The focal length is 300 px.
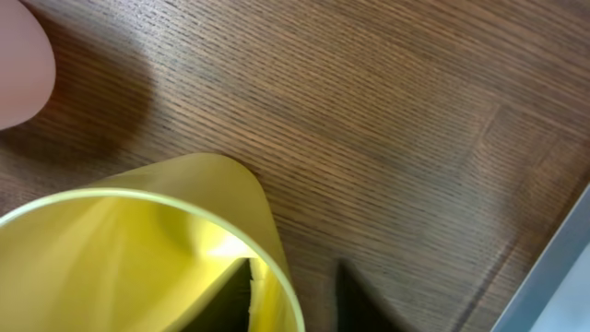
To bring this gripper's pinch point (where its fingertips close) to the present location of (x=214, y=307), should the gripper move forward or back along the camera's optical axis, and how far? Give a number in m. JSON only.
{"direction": "back", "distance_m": 0.032}

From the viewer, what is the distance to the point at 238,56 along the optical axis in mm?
133

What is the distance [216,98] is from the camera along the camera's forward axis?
0.14 metres

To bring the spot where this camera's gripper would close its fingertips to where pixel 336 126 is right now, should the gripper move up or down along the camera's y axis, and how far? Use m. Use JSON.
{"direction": "up", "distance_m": 0.053}

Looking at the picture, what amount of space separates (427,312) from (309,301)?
7.0 centimetres

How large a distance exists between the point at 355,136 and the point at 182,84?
0.08 meters

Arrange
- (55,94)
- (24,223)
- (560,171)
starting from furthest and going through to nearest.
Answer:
(560,171) > (55,94) > (24,223)

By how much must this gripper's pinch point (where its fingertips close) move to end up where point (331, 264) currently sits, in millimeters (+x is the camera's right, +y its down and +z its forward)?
(20, 19, 65)

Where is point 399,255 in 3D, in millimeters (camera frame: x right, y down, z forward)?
(56, 48, 162)

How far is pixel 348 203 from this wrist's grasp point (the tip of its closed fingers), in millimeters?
66

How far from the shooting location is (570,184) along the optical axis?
15.9 centimetres

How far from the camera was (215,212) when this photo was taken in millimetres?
60

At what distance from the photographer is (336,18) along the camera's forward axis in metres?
0.13

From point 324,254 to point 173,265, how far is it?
7.4 centimetres

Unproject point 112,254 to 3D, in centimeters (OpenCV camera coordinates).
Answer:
(-6.9, 3.3, 11.2)

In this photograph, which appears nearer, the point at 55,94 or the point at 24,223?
the point at 24,223

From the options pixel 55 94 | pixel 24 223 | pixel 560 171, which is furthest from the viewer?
pixel 560 171

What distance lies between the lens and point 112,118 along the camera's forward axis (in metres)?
0.14

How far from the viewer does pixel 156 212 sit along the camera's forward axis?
0.456 feet

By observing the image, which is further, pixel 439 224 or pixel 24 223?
pixel 439 224

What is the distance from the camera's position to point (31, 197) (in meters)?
0.14

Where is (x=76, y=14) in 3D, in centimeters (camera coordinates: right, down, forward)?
(-9.3, -6.4, 12.5)

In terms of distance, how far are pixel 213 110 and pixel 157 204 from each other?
51 millimetres

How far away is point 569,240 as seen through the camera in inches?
6.37

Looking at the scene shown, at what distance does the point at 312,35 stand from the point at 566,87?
0.422ft

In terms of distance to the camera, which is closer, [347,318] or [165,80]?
[347,318]

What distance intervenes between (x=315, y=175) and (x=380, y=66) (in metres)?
0.06
